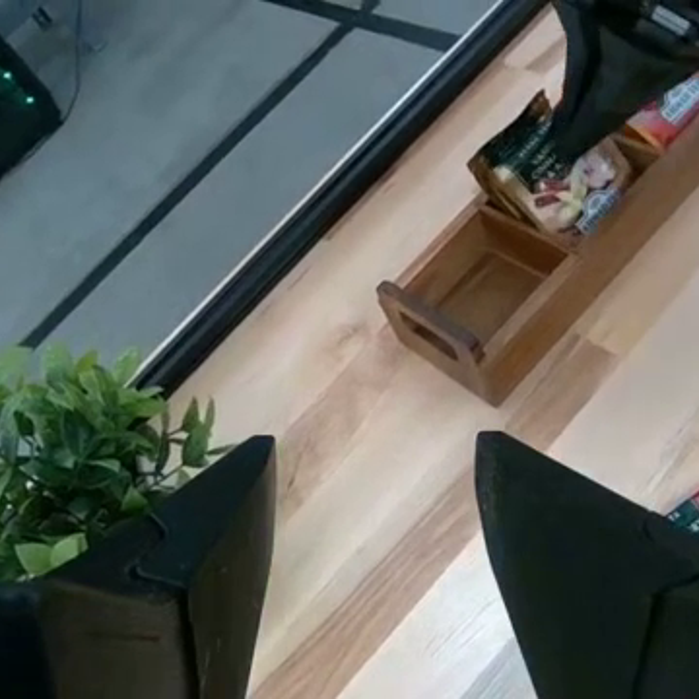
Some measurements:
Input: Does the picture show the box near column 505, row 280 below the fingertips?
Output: no
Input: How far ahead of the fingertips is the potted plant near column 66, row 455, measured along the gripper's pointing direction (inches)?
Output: 6.4 in
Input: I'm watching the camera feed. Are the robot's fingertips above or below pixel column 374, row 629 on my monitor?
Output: above
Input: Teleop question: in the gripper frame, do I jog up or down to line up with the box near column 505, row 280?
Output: down
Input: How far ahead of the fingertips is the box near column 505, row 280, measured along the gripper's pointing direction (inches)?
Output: 11.1 in
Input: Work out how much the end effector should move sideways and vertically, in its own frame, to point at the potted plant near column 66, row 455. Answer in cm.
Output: 12.9 cm to the left, then 8.8 cm down
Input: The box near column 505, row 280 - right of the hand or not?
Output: yes
